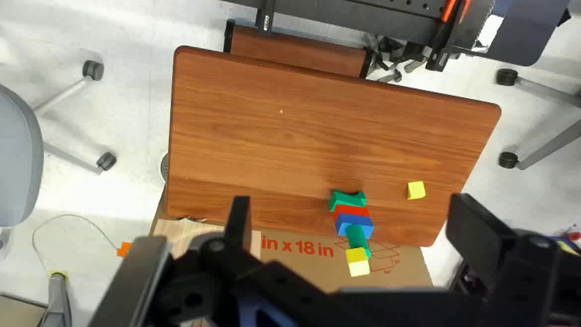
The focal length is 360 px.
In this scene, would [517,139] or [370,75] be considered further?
[517,139]

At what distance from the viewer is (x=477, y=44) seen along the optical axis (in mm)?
568

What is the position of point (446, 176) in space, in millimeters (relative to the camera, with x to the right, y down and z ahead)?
(319, 27, 744)

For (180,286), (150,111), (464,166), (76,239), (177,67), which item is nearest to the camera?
(180,286)

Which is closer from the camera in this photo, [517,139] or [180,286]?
[180,286]

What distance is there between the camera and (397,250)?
2.731 feet

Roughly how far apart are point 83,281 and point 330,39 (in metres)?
1.67

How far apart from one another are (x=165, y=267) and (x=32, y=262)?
2101 millimetres

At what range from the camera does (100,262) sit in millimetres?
1781

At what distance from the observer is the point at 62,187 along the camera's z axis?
5.130 ft

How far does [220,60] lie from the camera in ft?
1.96

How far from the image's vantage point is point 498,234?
0.13 metres

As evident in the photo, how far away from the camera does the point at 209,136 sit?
66.7 centimetres

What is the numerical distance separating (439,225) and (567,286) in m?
0.74

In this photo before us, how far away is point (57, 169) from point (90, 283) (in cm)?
67.3

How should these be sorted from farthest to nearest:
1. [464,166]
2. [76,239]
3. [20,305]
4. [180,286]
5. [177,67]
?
[20,305] > [76,239] > [464,166] > [177,67] > [180,286]

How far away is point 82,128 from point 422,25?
1356mm

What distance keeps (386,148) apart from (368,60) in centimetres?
66.4

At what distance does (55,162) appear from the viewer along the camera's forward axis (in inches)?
59.19

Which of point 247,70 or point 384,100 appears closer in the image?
point 247,70

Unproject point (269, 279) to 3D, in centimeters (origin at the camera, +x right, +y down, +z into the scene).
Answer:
(-0.5, 2.9, 9.0)

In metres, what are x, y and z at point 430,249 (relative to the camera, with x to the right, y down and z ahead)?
(0.718, 0.443, 1.866)

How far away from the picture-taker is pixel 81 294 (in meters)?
1.88
